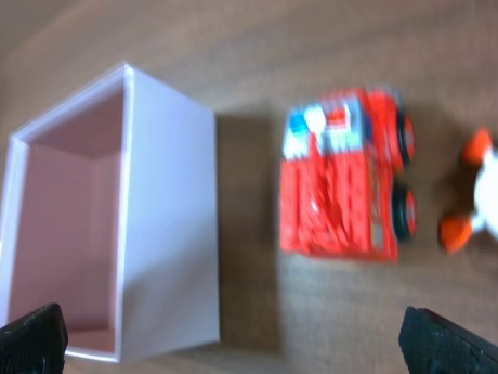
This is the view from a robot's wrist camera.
Query: The red toy fire truck would end up on which side, right or left, if the picture were turned through 180°?
Result: left
Query: To get closer to the red toy fire truck, which way should the gripper slide sideways in the camera's view, left or right?
Result: right
